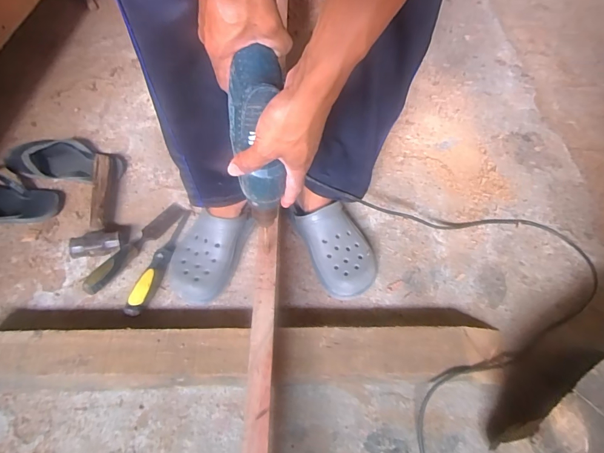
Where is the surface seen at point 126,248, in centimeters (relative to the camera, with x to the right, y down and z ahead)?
(-32.7, 4.1, 70.4)

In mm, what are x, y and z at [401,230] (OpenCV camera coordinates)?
(209, 8, 802)

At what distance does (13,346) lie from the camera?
22.82 inches

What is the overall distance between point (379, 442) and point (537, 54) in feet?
4.331

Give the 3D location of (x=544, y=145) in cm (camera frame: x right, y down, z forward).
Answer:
(60.8, -20.5, 97.1)

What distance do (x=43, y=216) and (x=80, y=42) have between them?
0.646 m

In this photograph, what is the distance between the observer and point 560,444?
47.4cm

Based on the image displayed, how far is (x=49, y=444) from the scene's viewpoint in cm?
55.5

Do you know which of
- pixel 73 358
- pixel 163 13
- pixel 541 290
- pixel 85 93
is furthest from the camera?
pixel 85 93

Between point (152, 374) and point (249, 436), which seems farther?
point (152, 374)

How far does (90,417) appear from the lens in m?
0.579

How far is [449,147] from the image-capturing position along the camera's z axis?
0.946 m

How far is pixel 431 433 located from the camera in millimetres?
595

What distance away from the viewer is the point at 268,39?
351 millimetres

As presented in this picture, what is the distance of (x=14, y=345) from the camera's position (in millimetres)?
580

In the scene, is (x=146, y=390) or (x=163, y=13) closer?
(x=163, y=13)

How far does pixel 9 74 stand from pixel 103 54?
0.252 meters

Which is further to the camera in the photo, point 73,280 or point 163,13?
point 73,280

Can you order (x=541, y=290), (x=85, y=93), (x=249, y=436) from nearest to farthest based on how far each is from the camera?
1. (x=249, y=436)
2. (x=541, y=290)
3. (x=85, y=93)

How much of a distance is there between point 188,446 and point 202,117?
0.480 metres

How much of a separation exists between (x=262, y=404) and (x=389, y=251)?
0.418m

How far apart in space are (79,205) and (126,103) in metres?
0.334

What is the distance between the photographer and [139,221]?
0.773 meters
